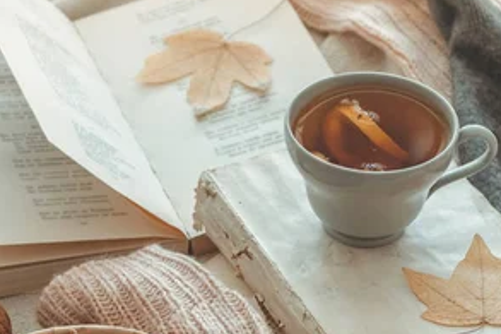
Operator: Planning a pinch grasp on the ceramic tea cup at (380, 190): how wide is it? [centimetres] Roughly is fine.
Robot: 9
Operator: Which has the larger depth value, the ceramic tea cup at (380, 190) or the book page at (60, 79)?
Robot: book page
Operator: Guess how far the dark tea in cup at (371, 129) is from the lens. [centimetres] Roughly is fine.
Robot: 97
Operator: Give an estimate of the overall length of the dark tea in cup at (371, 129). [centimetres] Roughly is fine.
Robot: 8
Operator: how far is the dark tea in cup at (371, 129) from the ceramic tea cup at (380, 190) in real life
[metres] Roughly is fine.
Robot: 0.04
